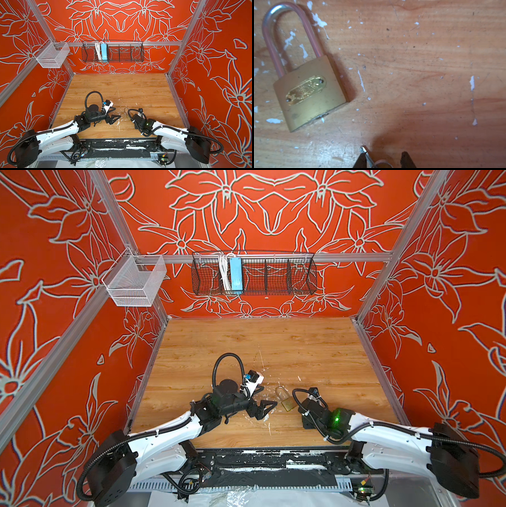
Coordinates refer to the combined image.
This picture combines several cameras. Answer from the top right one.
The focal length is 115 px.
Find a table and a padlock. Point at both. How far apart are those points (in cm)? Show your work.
Table: pixel (455, 64), depth ≈ 11.0 cm
Padlock: pixel (309, 93), depth ≈ 9.9 cm
Gap across the image ≈ 13.5 cm
Depth gap = 11.0 − 9.9 = 1.1 cm
Straight-line distance = √(gap across the image² + depth gap²) = √(13.5² + 1.1²) = 13.5 cm
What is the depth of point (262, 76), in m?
0.12
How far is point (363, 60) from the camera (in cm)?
11.5
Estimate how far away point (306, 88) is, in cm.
9.9
